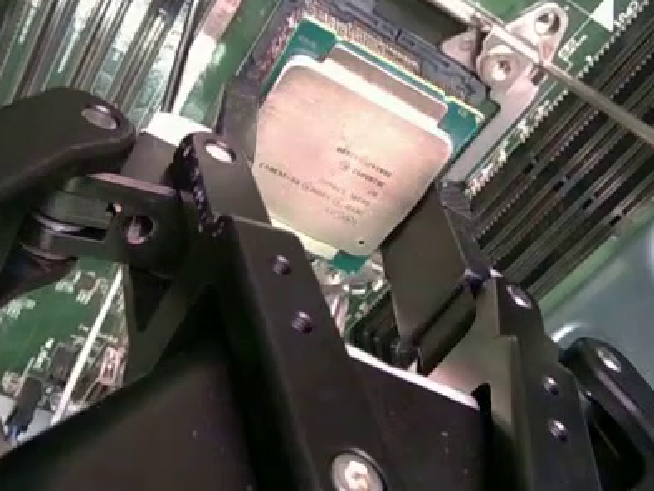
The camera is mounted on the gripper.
- quick q: the cpu at pixel (351, 161) farther from cam than the spot at (507, 460)? Yes or no?
= Yes.
- how far is it the spot at (68, 324) to the cpu at pixel (351, 161)
In mm, please. Number only.
= 109
- Estimate the real-world distance between the spot at (359, 440) and the spot at (397, 186). In mm, please. Number only.
= 88
